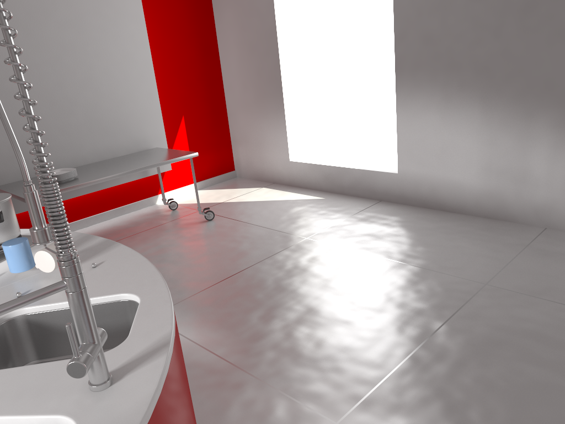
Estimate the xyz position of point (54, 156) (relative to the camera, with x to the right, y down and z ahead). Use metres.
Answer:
(-2.04, -0.50, 4.38)

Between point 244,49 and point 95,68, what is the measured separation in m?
1.72

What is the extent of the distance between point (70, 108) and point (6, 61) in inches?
154

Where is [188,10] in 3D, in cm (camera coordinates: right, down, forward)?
(-105, -224, 544)

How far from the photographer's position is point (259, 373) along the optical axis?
8.03 ft

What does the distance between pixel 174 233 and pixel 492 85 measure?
2965 mm

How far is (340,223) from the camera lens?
4.32 m

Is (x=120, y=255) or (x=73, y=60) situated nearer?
(x=120, y=255)

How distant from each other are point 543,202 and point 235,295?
7.99 ft

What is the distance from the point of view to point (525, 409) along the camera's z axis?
2.04 m

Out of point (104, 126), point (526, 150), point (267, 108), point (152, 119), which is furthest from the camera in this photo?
point (267, 108)

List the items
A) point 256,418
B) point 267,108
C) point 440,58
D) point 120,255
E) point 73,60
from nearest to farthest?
point 120,255 → point 256,418 → point 440,58 → point 73,60 → point 267,108

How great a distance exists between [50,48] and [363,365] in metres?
3.69

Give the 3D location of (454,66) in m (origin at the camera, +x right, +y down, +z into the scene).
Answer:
(1.38, -1.16, 3.90)

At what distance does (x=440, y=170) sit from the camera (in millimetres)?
4261

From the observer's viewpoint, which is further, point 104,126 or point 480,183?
point 104,126

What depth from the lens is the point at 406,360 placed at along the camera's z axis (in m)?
2.42

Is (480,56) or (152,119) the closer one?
(480,56)

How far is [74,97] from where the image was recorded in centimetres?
442

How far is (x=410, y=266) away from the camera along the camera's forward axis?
11.1ft

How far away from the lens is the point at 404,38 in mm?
4130

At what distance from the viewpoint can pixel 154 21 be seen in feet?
17.0

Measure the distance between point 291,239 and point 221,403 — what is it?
6.46 feet
